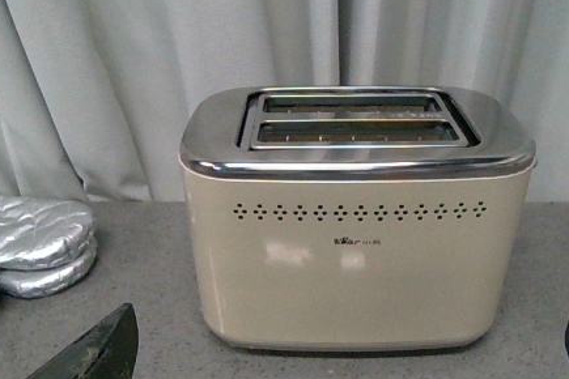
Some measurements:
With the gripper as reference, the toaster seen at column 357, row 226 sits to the right.
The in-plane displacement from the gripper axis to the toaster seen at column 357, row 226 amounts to 0.031 meters right and 0.120 meters down.
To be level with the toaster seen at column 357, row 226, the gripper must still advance 0.218 meters.
